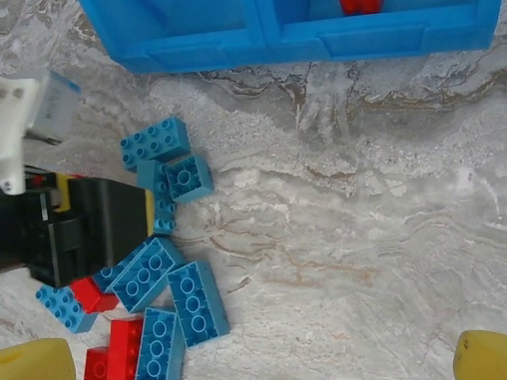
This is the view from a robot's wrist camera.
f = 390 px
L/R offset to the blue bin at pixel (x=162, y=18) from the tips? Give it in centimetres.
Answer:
left by 9.8 centimetres
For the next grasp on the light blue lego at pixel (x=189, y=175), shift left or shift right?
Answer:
left
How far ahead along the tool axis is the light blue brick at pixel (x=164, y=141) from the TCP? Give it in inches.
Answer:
10.9 inches
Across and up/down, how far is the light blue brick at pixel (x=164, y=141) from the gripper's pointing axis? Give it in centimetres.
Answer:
left by 8.7 centimetres, then down by 2.6 centimetres
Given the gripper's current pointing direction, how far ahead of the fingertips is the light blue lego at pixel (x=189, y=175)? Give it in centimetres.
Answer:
25.3 centimetres
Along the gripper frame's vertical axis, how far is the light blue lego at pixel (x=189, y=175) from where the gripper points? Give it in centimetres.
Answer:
down by 5.0 centimetres
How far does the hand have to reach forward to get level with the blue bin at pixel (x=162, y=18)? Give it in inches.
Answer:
14.3 inches
